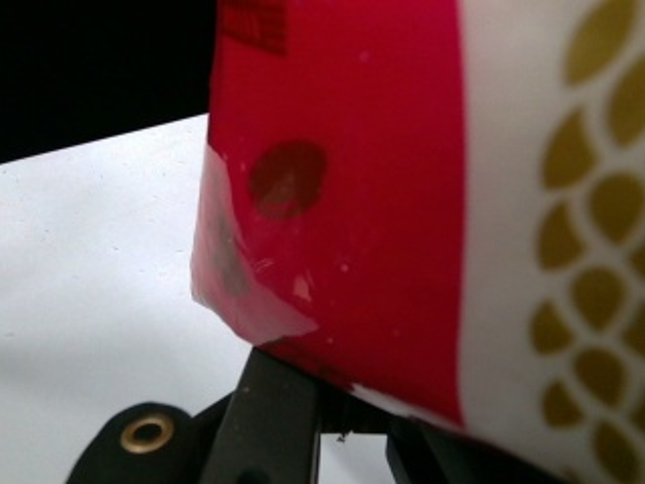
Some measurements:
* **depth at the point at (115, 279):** 230mm
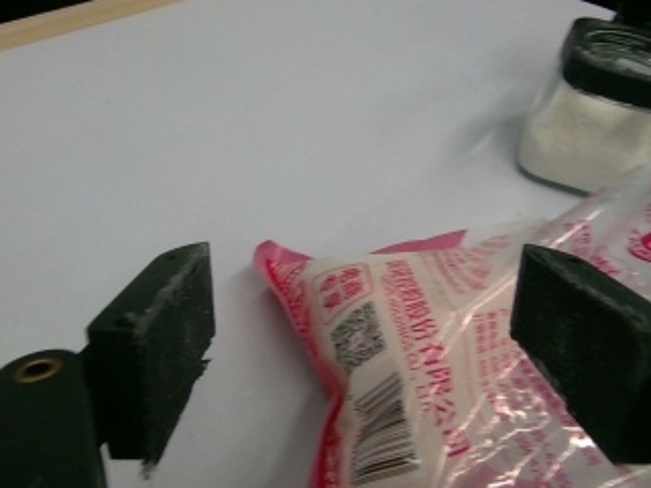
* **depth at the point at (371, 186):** 278mm
